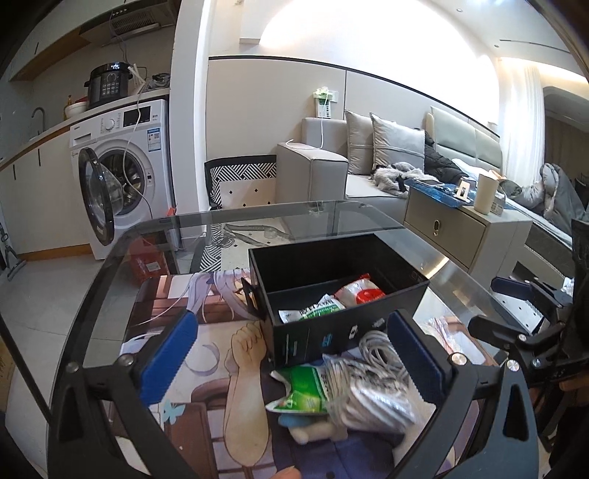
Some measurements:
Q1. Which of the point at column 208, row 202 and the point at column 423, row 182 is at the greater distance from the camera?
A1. The point at column 208, row 202, by depth.

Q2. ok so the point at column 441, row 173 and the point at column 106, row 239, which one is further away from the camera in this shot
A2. Farther: the point at column 441, row 173

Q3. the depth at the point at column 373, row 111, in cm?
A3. 156.8 centimeters from the camera.

